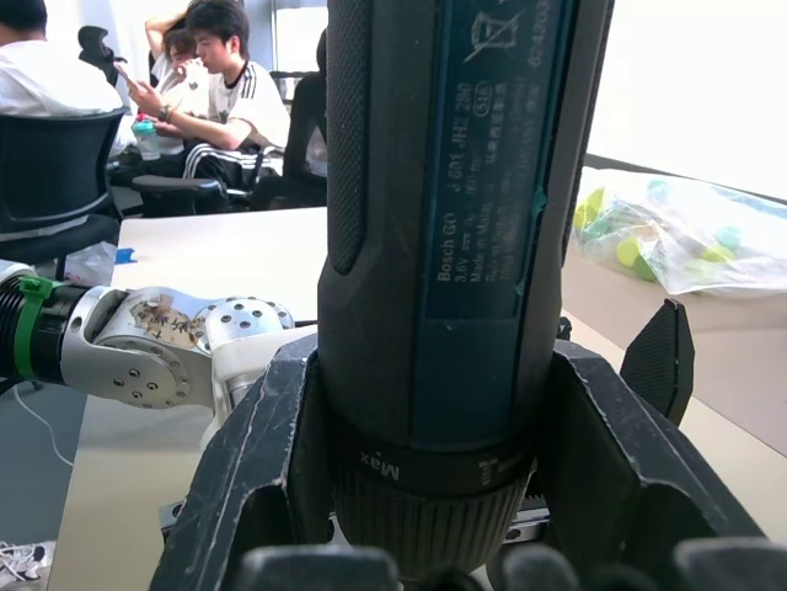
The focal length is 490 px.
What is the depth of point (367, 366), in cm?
6.7
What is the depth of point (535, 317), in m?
0.065
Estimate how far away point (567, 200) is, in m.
0.062
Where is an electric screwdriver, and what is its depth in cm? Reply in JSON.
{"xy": [460, 101], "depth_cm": 5.5}
